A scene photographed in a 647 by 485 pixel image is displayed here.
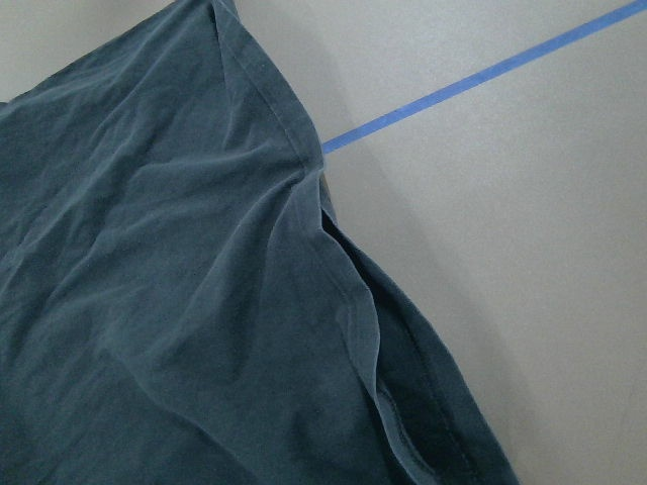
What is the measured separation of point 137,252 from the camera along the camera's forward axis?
1.197 feet

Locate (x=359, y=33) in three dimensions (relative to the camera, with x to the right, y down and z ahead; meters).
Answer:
(0.028, -0.171, 0.385)

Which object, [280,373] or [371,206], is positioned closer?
[280,373]

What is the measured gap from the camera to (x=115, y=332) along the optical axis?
337 millimetres

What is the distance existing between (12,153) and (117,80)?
0.13 metres

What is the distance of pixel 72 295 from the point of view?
36.7cm

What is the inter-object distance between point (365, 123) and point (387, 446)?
223 millimetres

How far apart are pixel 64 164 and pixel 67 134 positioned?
0.03 meters

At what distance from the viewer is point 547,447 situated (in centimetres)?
24.7

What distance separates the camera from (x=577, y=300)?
10.54 inches

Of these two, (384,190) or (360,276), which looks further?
(384,190)

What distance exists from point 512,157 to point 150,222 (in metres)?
0.27

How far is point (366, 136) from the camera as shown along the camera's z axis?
348 millimetres

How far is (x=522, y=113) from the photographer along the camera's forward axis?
318 mm

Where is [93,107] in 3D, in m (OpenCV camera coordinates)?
(-0.214, -0.124, 0.432)

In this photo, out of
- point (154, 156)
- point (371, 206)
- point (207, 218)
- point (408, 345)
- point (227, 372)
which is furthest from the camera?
point (154, 156)

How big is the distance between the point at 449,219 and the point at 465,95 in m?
0.10

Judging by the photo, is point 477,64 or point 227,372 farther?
point 477,64

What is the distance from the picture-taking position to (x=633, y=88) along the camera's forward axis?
302 mm

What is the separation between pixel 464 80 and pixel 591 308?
18.0 centimetres

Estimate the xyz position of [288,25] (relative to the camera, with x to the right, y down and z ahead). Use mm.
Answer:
(-32, -190, 413)

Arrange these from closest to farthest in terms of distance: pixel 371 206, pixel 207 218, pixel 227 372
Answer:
pixel 227 372 → pixel 371 206 → pixel 207 218

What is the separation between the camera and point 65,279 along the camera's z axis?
37.6 cm
